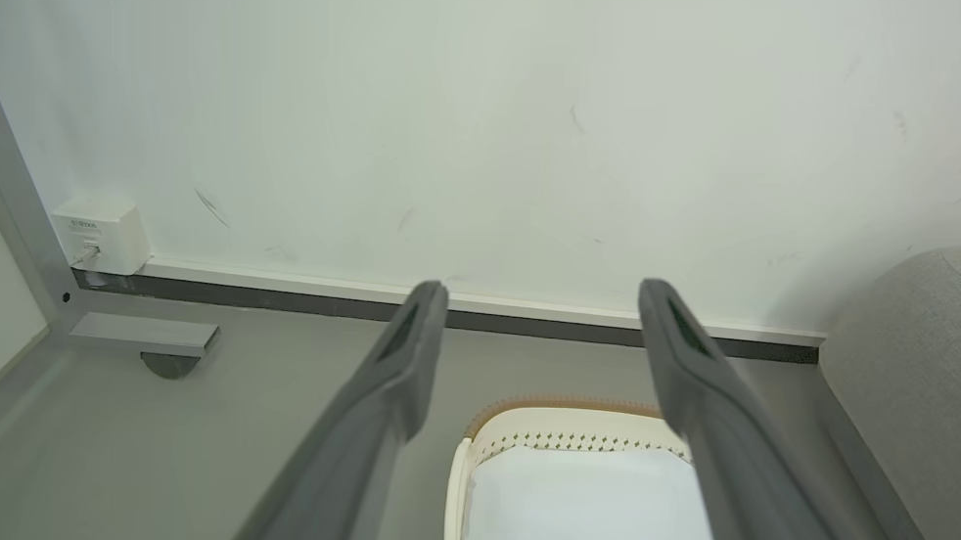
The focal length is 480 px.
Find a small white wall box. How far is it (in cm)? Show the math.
Position in the image: (101, 235)
Endpoints: (88, 196), (115, 274)
Apparent size = sqrt((115 - 88)^2 + (274 - 196)^2) = 83 px
Physical size: about 10.9 cm
Depth = focal length * physical size / apparent size = 480 * 10.9 / 83 = 63.0 cm
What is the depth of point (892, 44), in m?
0.555
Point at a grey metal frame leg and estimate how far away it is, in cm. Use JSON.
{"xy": [3, 178], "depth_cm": 44.9}
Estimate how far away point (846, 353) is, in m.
0.640
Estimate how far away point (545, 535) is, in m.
0.469
